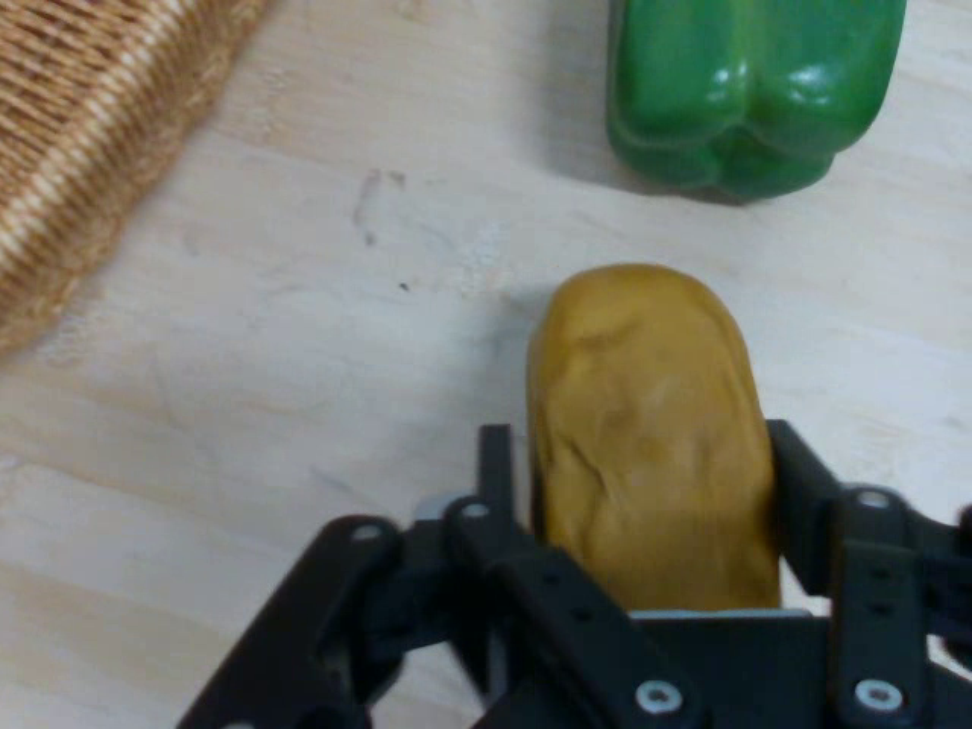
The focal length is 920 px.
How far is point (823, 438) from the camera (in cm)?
23.5
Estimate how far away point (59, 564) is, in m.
0.226
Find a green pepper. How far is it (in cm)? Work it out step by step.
Pixel: (752, 91)
Endpoints: (608, 100), (883, 100)
Apparent span = 883 - 608 = 275 px
Physical span ≈ 6.0 cm
Distance = focal length · physical span / apparent span = 920 · 6.0 / 275 = 20.1 cm
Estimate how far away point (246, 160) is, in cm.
24.9
